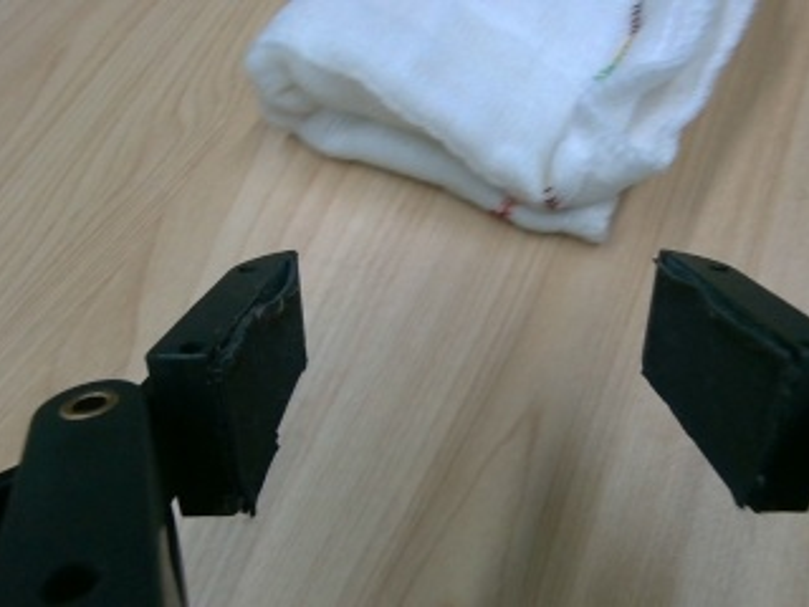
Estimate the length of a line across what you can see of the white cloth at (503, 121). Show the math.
Physical size ≈ 12.6 cm
Opposite edges: (271, 121), (686, 121)
Apparent size = 686 − 271 = 415 px
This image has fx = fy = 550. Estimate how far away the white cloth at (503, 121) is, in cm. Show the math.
Depth = focal length × physical size / apparent size = 550 × 12.6 / 415 = 16.7 cm
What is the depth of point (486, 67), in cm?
15.7
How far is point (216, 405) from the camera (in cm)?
7.1
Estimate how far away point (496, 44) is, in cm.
16.0
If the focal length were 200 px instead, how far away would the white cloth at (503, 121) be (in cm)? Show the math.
Depth = focal length × physical size / apparent size = 200 × 12.6 / 415 = 6.1 cm
